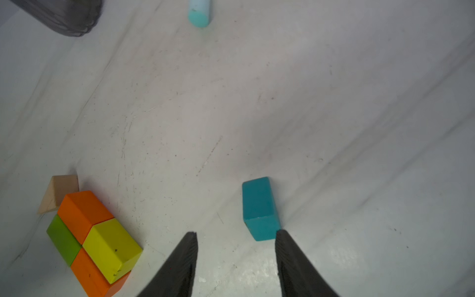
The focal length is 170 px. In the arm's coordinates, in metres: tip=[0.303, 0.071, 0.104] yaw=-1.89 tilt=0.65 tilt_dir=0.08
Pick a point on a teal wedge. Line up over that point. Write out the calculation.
Teal wedge: pixel (259, 206)
Going straight down, the gripper lands at: (254, 213)
Error right in the image ~ 0.004 m
Error up in the image ~ 0.006 m
Image right, in the arm's axes = (cos(yaw), sin(yaw)) = (cos(-1.89), sin(-1.89)) = (-0.314, -0.949)
Image up, in the arm's axes = (-sin(yaw), cos(yaw)) = (0.949, -0.314)
Move = error right * image right + error up * image up = 0.004 * (-0.314, -0.949) + 0.006 * (0.949, -0.314) = (0.004, -0.006) m
New position = tip + move = (0.303, 0.071) + (0.004, -0.006) = (0.307, 0.065) m
Distance to move = sqrt(0.004**2 + (-0.006)**2) = 0.007 m
Lined up to begin with (within 0.02 m)? 0.007 < 0.02, so yes
